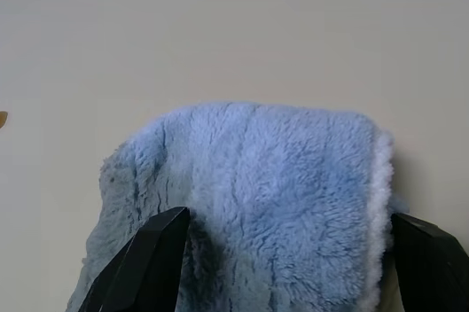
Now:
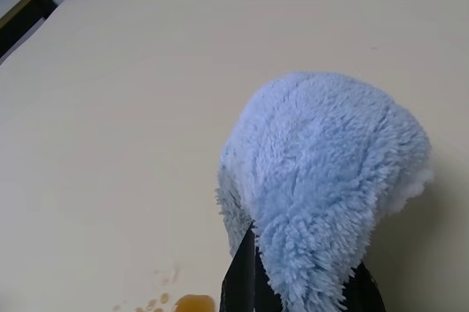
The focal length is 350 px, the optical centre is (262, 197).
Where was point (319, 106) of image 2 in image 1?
moved
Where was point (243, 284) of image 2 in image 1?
on the gripper
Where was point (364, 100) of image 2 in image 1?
moved
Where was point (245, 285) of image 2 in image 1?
on the gripper
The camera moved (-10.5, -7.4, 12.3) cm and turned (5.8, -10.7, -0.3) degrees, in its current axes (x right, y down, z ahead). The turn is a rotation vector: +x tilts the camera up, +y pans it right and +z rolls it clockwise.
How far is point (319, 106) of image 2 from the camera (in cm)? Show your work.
Match in image 1: it moved, so can't triangulate
Depth by eye ≈ 9.2 cm
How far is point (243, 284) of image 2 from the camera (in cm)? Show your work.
Match in image 1: it moves with the camera, so can't triangulate
Depth by eye ≈ 8.5 cm
